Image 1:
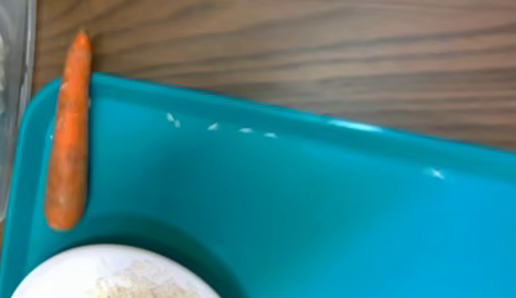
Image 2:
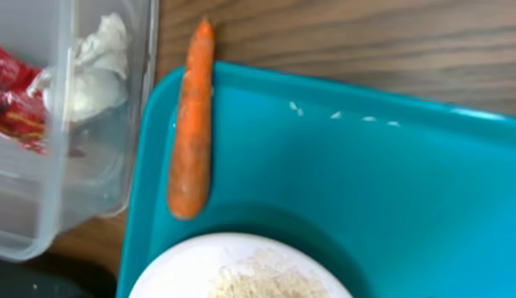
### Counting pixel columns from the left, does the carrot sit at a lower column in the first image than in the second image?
yes

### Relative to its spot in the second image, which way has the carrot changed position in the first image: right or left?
left

